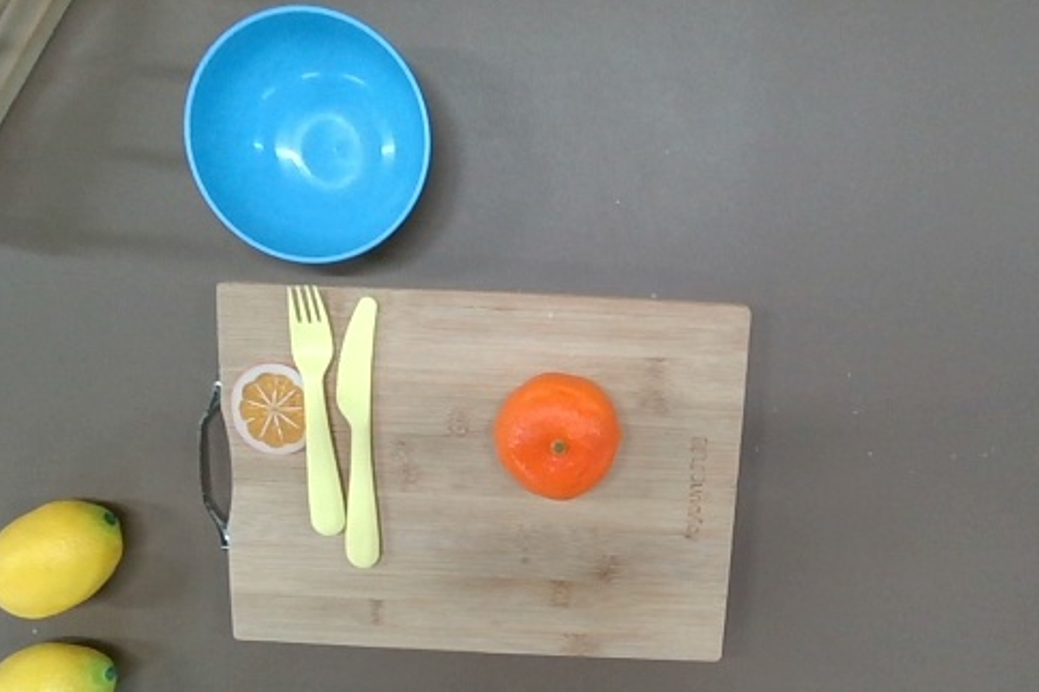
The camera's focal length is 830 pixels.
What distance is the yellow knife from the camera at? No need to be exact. Approximately 52 cm
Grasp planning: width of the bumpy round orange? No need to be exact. Approximately 7 cm
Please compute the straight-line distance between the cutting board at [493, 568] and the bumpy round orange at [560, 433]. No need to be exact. Approximately 13 cm
